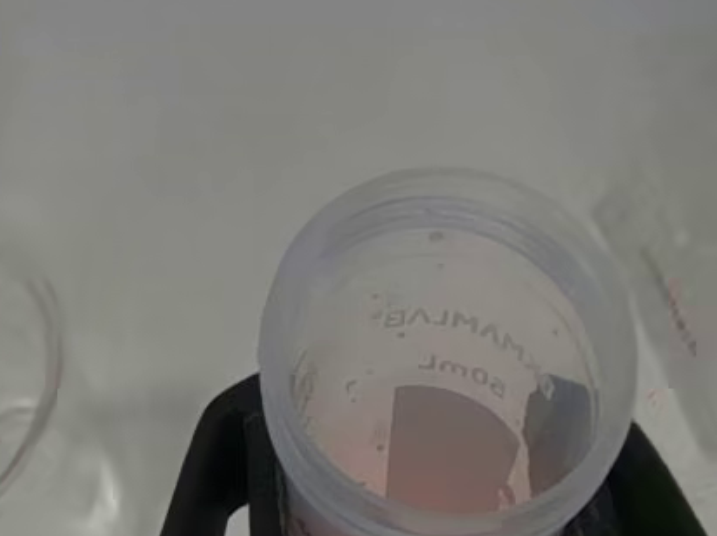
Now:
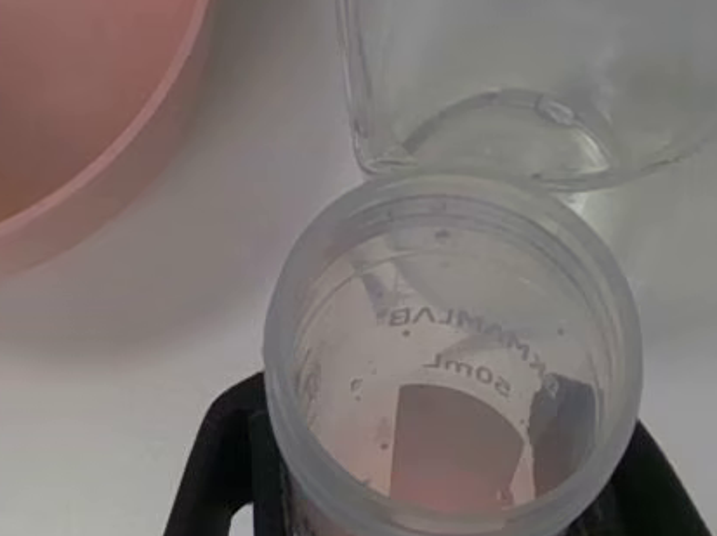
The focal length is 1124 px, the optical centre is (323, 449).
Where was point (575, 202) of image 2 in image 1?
[89, 512]
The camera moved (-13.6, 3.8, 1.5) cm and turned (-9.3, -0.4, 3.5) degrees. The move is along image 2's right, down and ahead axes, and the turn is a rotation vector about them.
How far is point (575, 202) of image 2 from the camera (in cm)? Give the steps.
In image 1: (89, 512)
Lens distortion: small
Without the rotation = (89, 512) rotated by (9.3, 0.4, -3.5) degrees = (95, 343)
Shift in x = 95 - 575 = -480 px
Pixels from centre = 95 - 323 = -228 px
Depth = (focal length * move right - pixels from centre * move ahead) / shift = (1124 * (-13.6) - (-228) * 1.5) / (-480) = (-15286.4 - (-342)) / (-480) = -14944.4 / (-480) = 31.1 cm
